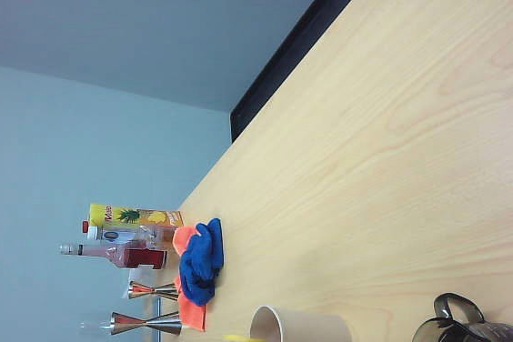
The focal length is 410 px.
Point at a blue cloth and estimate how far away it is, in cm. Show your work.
Location: (202, 258)
Opposite edges: (190, 300), (214, 218)
Apparent size = √((214 - 190)² + (300 - 218)²) = 85 px
Actual size ≈ 17.3 cm
Depth = focal length × actual size / apparent size = 410 × 17.3 / 85 = 83.4 cm
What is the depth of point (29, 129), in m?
2.145
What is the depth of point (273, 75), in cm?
248.3
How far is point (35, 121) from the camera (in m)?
2.178
